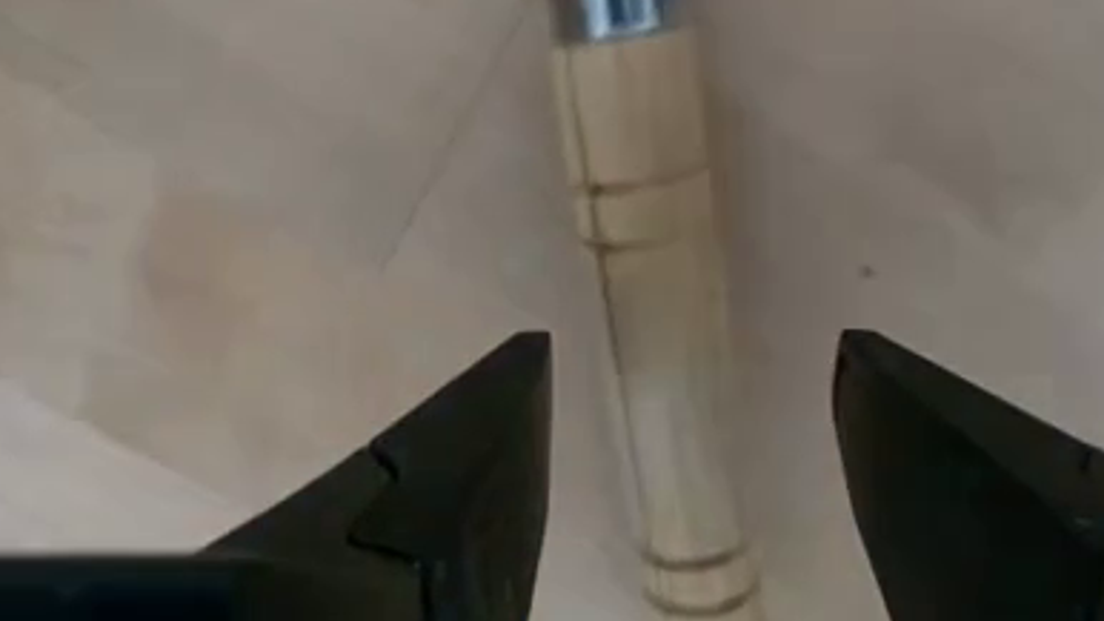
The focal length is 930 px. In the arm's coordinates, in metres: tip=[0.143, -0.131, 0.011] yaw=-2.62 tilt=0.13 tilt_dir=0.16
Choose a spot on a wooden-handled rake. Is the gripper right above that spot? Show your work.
Wooden-handled rake: at (639, 319)
Going straight down, the gripper lands at: (689, 322)
Gap right in the picture ≈ -0.007 m
Gap up in the picture ≈ 0.000 m
Picture right, in the arm's axes = (cos(yaw), sin(yaw)) = (cos(-2.62), sin(-2.62)) = (-0.867, -0.498)
Picture up, in the arm's axes = (-sin(yaw), cos(yaw)) = (0.498, -0.867)
Move = gap right × picture right + gap up × picture up = -0.007 × (-0.867, -0.498) + 0.000 × (0.498, -0.867) = (0.006, 0.003) m
Target = tip + move = (0.143, -0.131) + (0.006, 0.003) = (0.149, -0.128) m
Length of the move = √(0.006² + 0.003²) = 0.007 m
Lined up (within 0.02 m)? 0.007 < 0.02, so yes
